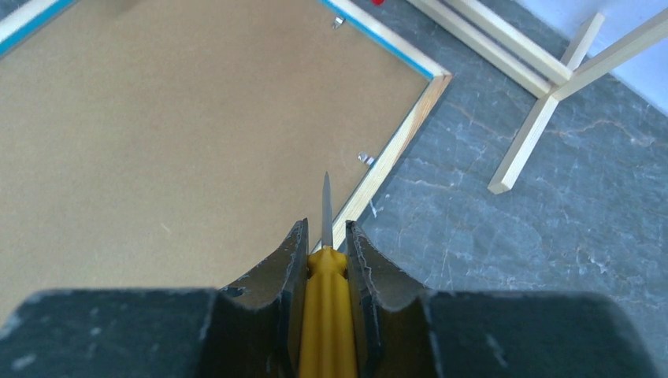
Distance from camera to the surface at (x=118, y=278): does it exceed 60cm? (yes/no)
no

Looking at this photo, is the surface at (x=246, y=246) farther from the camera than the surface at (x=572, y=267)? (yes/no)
no

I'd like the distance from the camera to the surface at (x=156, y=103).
29.3cm

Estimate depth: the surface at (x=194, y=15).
32.1cm

